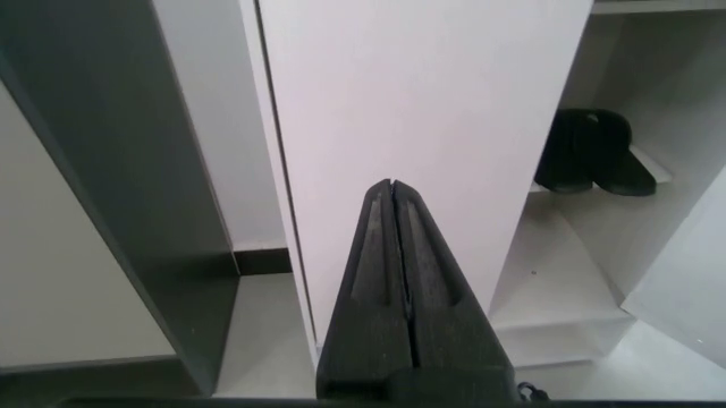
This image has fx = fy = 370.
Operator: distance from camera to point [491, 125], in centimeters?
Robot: approx. 34.0cm
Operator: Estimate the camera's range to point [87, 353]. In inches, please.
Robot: approx. 20.4in
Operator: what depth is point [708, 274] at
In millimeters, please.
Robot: approx. 477mm
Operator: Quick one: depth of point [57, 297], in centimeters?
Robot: approx. 43.9cm
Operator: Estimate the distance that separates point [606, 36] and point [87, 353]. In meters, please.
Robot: approx. 0.904m
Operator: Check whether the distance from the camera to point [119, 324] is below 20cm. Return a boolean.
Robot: false
